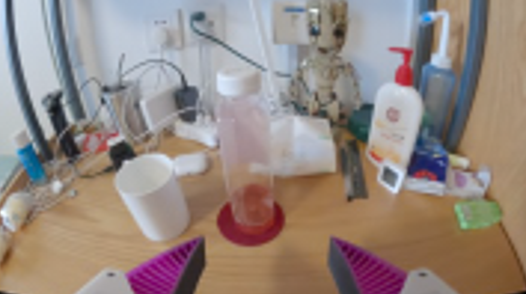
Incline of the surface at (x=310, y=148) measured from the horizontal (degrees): 70
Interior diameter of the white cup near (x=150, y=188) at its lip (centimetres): 7.3
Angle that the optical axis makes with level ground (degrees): 35
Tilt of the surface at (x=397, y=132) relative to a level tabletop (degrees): 90
